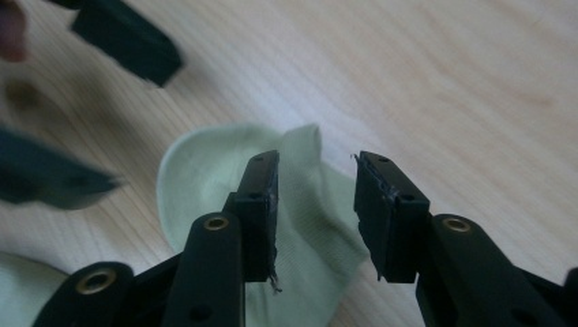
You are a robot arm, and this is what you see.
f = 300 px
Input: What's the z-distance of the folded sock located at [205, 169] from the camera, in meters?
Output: 0.139 m or so.
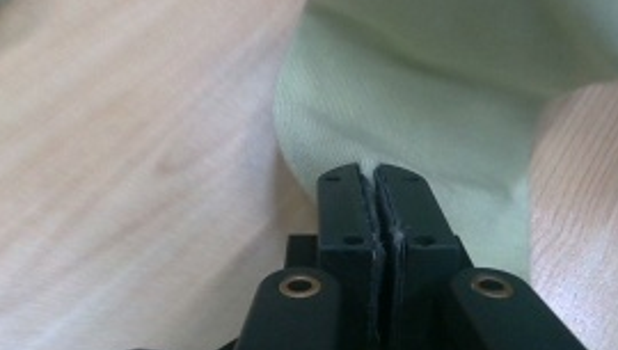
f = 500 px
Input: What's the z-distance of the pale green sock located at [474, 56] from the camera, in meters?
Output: 0.144 m or so.
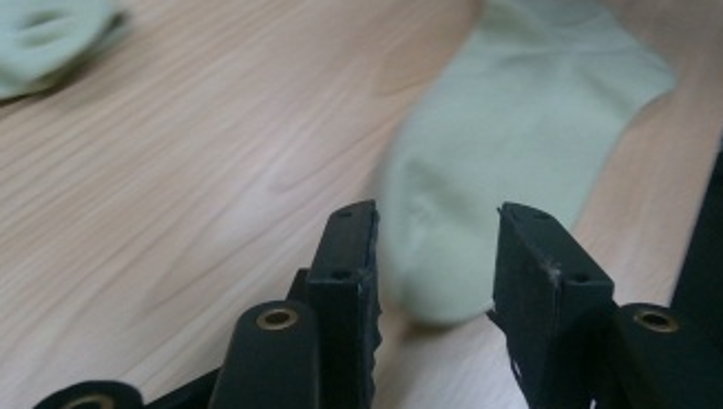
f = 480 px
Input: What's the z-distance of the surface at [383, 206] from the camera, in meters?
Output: 0.151 m or so.
